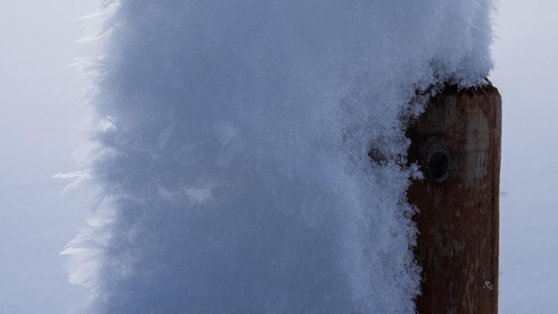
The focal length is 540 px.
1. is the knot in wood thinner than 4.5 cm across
Yes.
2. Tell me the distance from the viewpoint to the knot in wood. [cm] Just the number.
28.7
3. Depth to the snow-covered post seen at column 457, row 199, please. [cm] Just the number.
28.8
